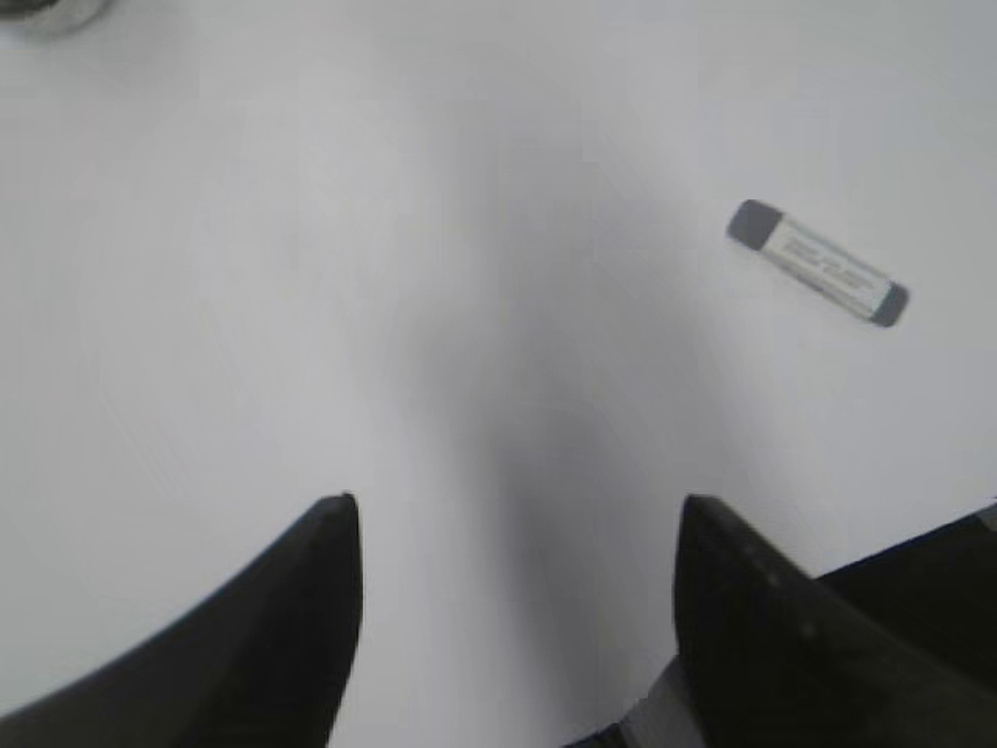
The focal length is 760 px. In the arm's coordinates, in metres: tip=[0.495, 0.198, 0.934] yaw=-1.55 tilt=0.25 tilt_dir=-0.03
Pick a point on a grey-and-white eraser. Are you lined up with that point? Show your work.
Grey-and-white eraser: pixel (852, 284)
Spot straight below the gripper: (501, 383)
Offset right in the picture ~ 0.122 m
Offset up in the picture ~ 0.036 m
Picture right, in the arm's axes = (cos(yaw), sin(yaw)) = (cos(-1.55), sin(-1.55)) = (0.021, -1.000)
Picture up, in the arm's axes = (-sin(yaw), cos(yaw)) = (1.000, 0.021)
Move = offset right * picture right + offset up * picture up = 0.122 * (0.021, -1.000) + 0.036 * (1.000, 0.021) = (0.039, -0.121) m
New position = tip + move = (0.495, 0.198) + (0.039, -0.121) = (0.534, 0.077) m
Distance to move = sqrt(0.039**2 + (-0.121)**2) = 0.127 m
Lined up (within 0.02 m)? 0.127 >= 0.02, so no
